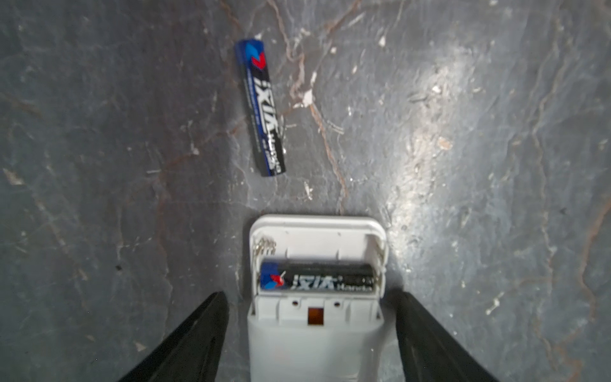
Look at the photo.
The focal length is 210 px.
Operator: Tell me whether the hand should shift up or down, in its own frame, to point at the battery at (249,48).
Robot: Up
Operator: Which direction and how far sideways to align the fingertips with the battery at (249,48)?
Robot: Left 0.7 in
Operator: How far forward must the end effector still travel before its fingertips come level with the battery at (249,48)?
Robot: 0.7 in
